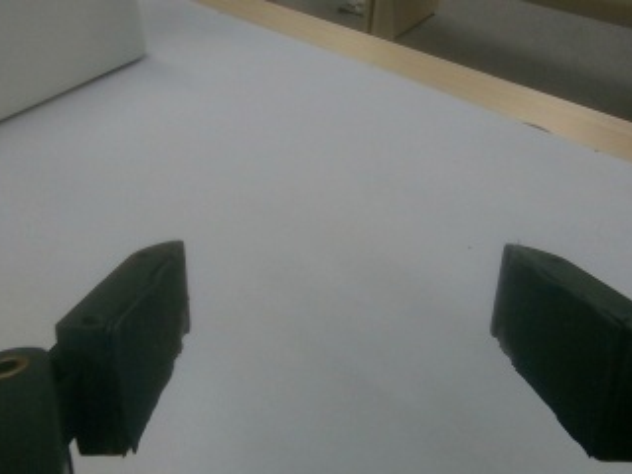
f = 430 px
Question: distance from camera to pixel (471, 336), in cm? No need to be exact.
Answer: 22 cm

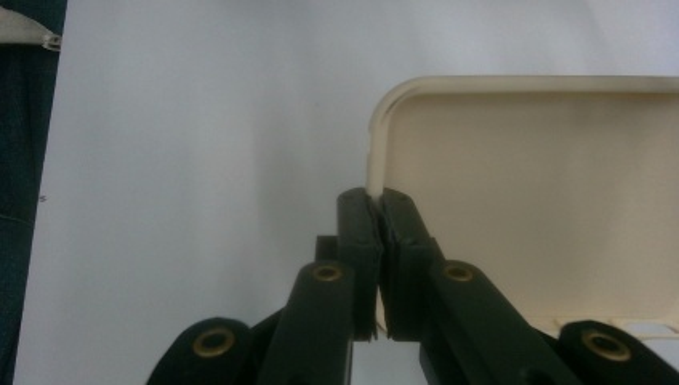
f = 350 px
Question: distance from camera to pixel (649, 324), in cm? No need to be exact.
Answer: 15 cm

